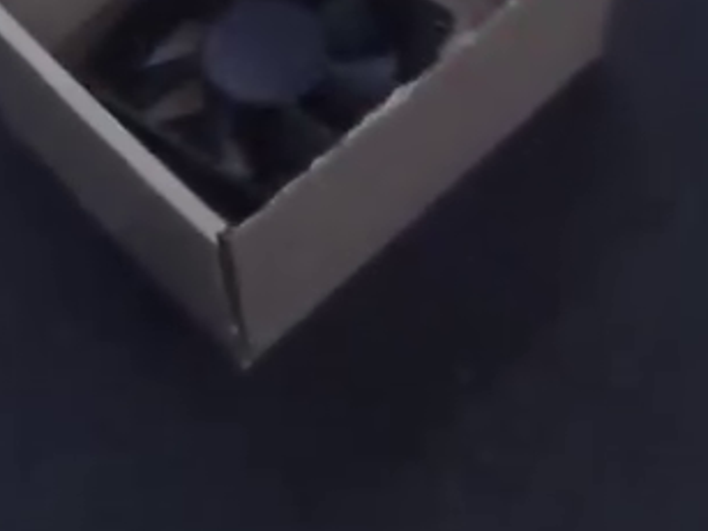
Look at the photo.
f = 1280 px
> Depth of the spot at pixel (335, 423) from the viewer?
About 389 mm from the camera.
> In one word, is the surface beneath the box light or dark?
Dark
> Which sits closer to the camera, the spot at pixel (243, 81) or the spot at pixel (381, 118), in this frame?
The spot at pixel (381, 118) is closest.
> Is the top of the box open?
Yes, the top of the box is open.
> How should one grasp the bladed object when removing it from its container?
By its outer frame, avoiding the blades.
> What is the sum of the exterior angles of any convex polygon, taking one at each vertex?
360 degrees
